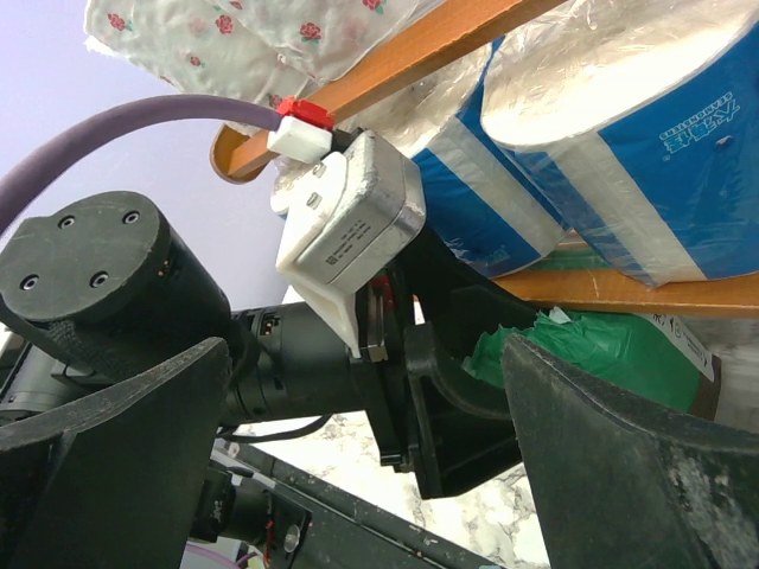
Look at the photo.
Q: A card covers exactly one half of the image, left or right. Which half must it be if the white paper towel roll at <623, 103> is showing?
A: Left
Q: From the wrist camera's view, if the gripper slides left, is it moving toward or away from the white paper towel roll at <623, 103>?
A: Away from
